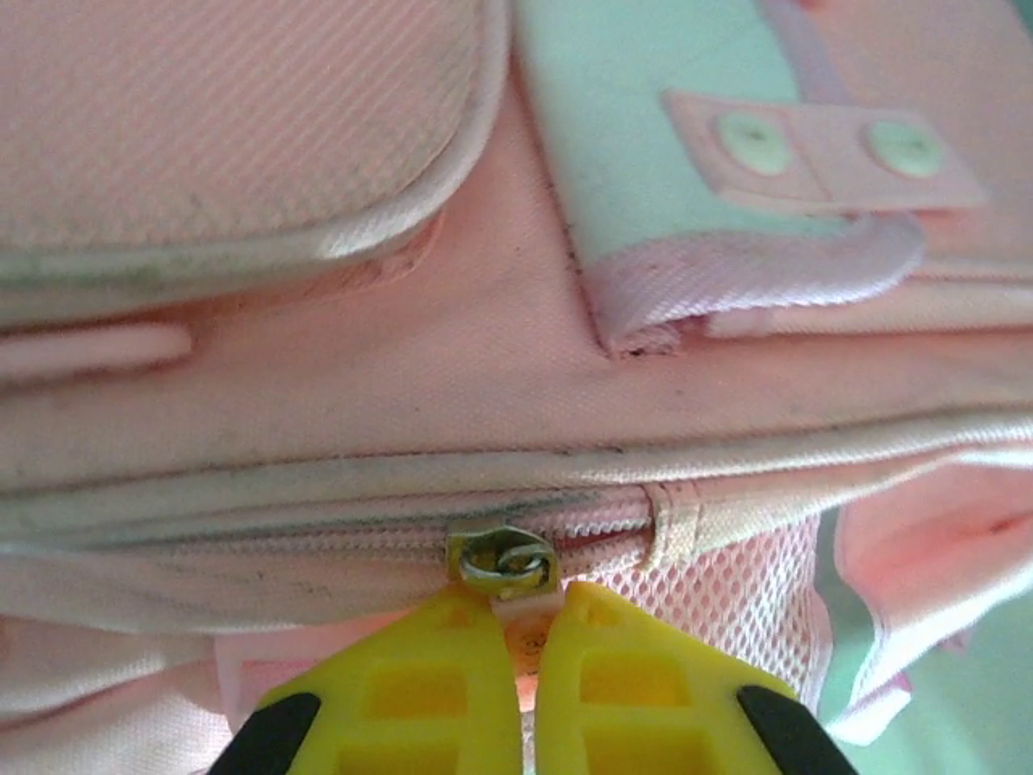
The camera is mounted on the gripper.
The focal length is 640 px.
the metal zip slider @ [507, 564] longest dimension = 15 mm
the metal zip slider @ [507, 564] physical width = 10 mm
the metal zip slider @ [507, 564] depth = 87 mm
